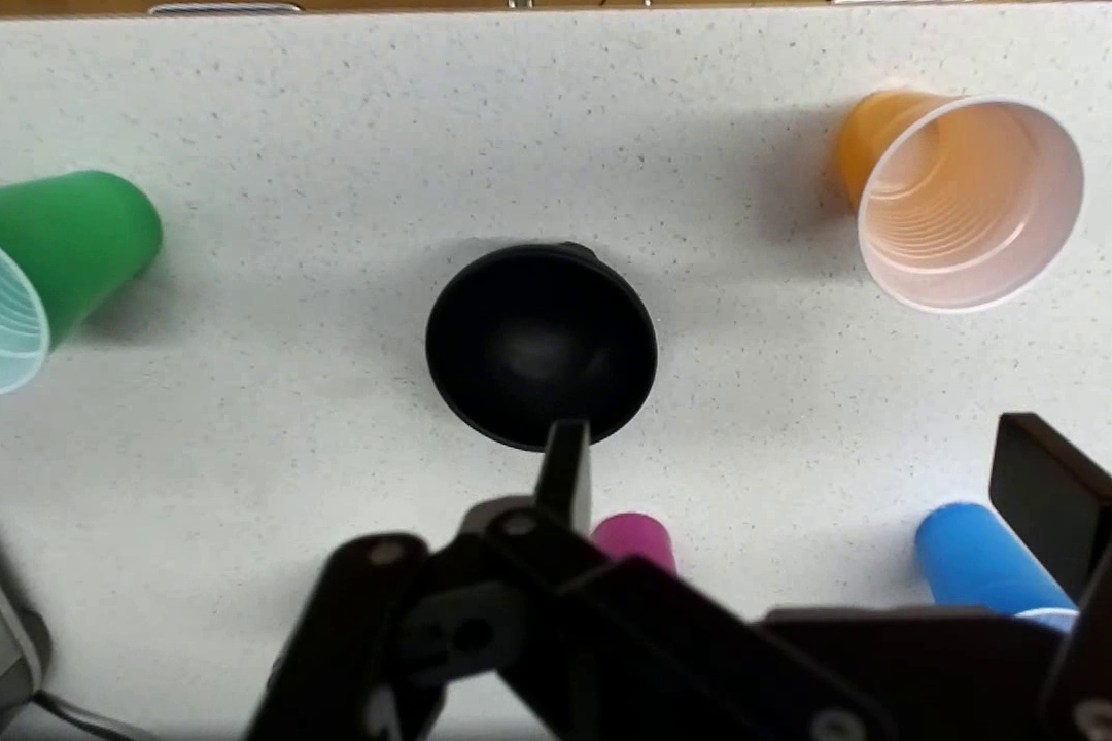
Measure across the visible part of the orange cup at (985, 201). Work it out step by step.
True size ≈ 9.3 cm
Edge pixels: (852, 201), (1082, 201)
Size in the image = 1082 − 852 = 230 px
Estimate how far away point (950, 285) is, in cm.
33.8
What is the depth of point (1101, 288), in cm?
44.8
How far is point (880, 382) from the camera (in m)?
0.478
